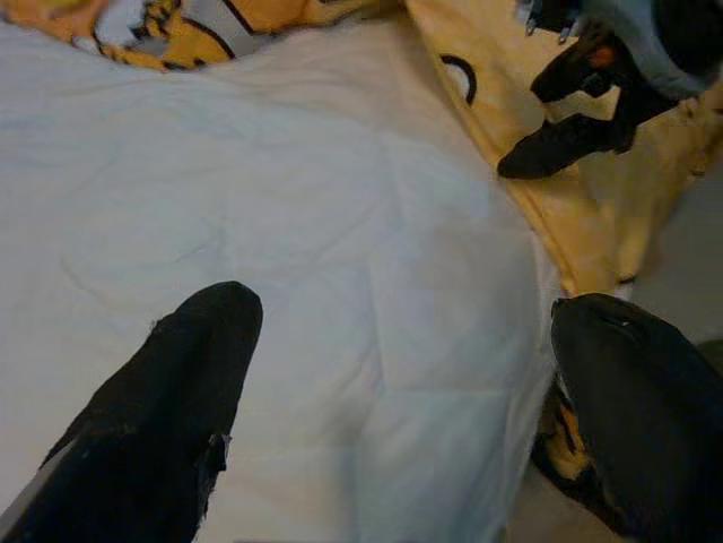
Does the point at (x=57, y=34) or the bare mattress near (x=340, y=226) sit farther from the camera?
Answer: point at (x=57, y=34)
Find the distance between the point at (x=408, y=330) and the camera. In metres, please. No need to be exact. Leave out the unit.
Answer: 0.28
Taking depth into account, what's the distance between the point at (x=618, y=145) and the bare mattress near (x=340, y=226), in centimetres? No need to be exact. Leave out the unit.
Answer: 17
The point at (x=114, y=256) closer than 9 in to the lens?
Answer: No
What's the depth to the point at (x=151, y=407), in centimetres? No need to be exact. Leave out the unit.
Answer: 6
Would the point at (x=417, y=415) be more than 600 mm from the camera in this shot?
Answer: No
